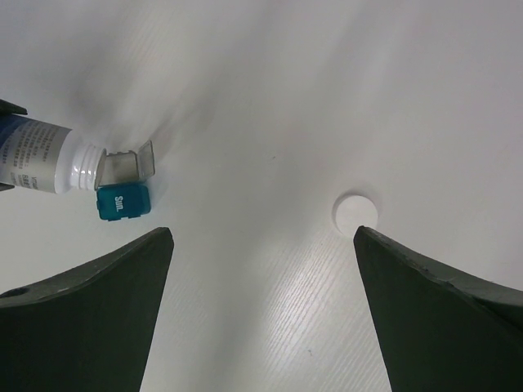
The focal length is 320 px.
Along where the gripper points, the separation between its tips and the round white bottle cap is 9cm.
With the gripper as reference, the round white bottle cap sits to the right.
